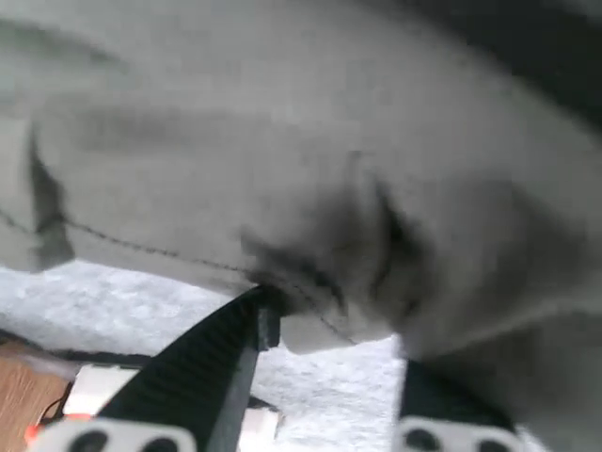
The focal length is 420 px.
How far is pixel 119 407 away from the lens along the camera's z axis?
7.9 centimetres

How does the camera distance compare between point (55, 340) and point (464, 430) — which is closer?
point (464, 430)

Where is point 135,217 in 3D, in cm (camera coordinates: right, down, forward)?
(-4.3, -0.2, 10.6)

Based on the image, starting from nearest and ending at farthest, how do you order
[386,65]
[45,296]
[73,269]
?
[386,65]
[73,269]
[45,296]

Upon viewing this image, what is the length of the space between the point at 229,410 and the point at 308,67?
69mm

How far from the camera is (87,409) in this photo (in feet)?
0.634

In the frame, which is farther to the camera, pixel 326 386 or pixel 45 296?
pixel 326 386

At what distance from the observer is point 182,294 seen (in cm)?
13.0

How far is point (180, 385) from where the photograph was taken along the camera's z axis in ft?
0.287

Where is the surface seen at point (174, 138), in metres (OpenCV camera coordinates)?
(-0.026, -0.017, 0.081)

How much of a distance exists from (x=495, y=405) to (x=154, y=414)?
67 mm

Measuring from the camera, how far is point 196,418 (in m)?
0.080

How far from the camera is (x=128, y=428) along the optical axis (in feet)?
0.238

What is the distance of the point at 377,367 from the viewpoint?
14.7 centimetres

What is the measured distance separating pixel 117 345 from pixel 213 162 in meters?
0.131

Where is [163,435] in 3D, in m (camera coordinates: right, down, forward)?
(-0.025, 0.035, 0.072)

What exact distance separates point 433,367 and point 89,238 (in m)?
0.094

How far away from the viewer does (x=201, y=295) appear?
0.419ft

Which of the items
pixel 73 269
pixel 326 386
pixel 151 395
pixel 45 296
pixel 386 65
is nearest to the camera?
pixel 386 65

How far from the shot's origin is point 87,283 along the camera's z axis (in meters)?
0.136

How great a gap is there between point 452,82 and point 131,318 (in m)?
0.136

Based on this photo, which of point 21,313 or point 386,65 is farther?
point 21,313

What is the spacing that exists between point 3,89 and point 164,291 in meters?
0.071
